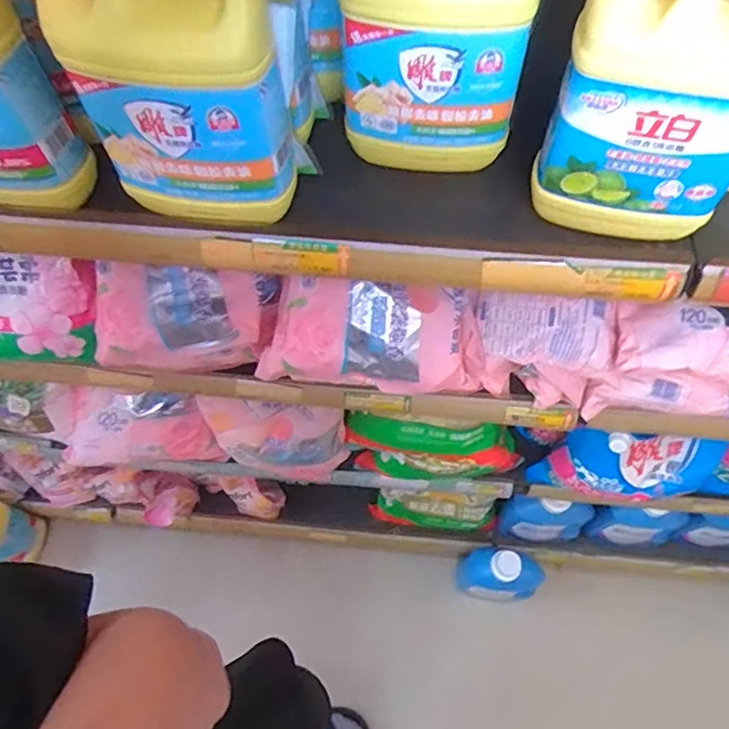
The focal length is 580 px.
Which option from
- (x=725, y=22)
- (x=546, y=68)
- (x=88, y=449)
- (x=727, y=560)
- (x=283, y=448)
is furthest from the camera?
(x=727, y=560)

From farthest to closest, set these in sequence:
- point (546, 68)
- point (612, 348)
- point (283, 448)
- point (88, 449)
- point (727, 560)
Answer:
1. point (727, 560)
2. point (88, 449)
3. point (283, 448)
4. point (612, 348)
5. point (546, 68)

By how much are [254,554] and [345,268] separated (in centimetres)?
109.6

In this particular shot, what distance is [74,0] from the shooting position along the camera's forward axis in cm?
38.5

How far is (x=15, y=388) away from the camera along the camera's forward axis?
101.6 centimetres

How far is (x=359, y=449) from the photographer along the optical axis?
1.033 metres

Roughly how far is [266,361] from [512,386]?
1.077 feet

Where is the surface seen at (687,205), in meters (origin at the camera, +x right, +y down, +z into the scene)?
(0.257, -0.126, 0.446)

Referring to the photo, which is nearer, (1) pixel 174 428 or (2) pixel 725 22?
(2) pixel 725 22

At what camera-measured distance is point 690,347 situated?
0.644 m

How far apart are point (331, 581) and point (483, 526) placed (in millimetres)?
404

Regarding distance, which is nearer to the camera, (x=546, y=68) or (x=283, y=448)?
(x=546, y=68)

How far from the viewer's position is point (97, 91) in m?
0.407

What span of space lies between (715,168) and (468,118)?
0.194 meters

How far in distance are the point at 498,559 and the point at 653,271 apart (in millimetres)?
870

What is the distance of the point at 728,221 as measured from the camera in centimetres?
61.8

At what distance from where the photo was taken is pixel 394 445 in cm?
96.3

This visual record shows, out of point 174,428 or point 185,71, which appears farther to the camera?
point 174,428

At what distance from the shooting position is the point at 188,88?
390mm

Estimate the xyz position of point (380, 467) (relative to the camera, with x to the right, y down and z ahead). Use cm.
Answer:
(3.0, 18.7, 104.9)

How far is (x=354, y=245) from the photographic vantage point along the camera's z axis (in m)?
0.508

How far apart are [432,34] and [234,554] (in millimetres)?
1302

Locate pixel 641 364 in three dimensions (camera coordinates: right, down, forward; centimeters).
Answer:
(32.0, 0.0, 65.5)
